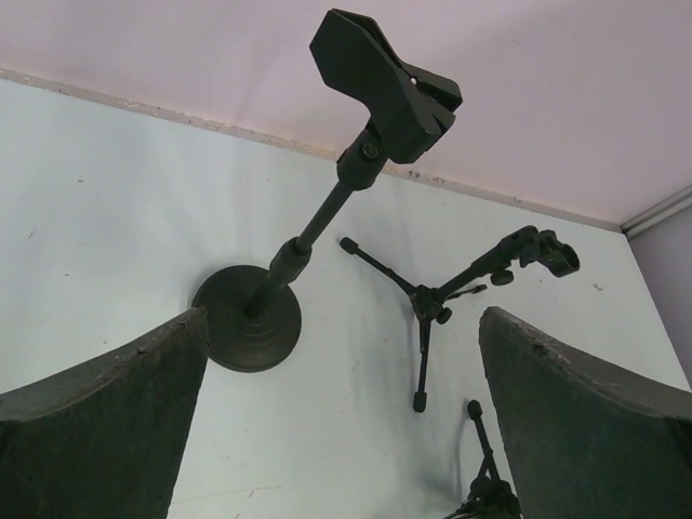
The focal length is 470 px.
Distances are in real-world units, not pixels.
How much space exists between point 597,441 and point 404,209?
0.580m

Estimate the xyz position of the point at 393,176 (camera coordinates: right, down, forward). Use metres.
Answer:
(0.068, -0.119, 0.671)

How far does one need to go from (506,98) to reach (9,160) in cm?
55.8

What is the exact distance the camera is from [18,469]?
0.209ft

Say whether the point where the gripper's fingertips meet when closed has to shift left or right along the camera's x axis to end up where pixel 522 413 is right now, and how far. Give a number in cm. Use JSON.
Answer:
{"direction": "right", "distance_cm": 4.4}

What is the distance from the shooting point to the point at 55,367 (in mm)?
374

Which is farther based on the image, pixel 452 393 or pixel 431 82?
pixel 452 393

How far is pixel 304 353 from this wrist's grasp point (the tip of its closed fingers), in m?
0.341

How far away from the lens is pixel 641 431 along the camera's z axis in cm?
6.7

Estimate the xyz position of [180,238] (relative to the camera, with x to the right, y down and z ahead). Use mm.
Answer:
(-170, -22, 476)

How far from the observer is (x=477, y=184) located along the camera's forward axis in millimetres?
752

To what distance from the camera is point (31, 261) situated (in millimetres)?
402

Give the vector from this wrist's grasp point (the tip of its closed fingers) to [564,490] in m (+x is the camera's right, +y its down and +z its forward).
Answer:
(0.044, 0.026, -0.058)

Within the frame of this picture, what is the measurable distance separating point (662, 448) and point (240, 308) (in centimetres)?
41.4

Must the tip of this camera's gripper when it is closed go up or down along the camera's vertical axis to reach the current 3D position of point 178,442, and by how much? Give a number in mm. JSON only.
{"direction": "down", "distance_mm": 29}

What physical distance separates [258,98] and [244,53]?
0.208 ft

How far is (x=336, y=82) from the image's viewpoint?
0.237 meters

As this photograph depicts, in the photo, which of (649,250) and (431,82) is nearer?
(431,82)

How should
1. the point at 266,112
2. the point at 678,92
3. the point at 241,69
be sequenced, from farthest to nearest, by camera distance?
the point at 678,92, the point at 266,112, the point at 241,69

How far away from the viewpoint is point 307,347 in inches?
19.02

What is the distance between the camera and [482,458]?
0.514 meters

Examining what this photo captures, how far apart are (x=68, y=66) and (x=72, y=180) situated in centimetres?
13.5

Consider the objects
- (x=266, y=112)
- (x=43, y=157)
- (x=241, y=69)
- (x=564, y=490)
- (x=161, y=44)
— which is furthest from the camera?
(x=266, y=112)

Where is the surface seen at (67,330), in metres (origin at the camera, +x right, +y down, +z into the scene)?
(-0.235, 0.060, 0.390)

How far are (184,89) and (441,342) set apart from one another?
0.424 metres

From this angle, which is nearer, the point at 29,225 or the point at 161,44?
the point at 29,225

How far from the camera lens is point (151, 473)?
10.5cm
